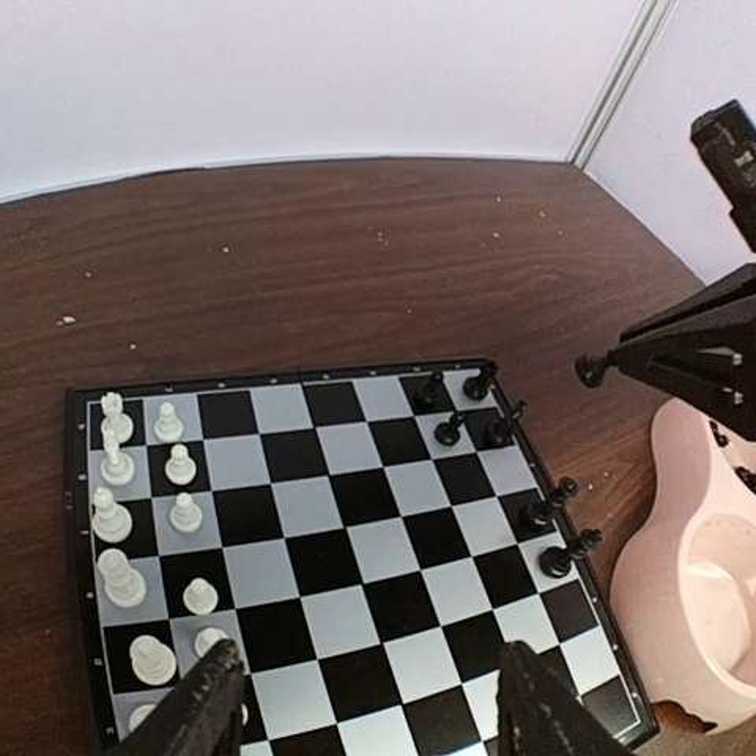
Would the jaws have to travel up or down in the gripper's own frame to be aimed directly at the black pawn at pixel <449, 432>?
down

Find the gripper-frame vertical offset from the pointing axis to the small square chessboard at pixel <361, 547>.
0.094 metres down

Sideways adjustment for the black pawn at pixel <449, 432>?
0.046 metres right

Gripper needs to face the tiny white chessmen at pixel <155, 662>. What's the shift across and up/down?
0.092 metres left / 0.098 metres down

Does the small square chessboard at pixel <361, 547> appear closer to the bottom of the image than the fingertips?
no

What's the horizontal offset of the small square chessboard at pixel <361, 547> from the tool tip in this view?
0.006 metres left

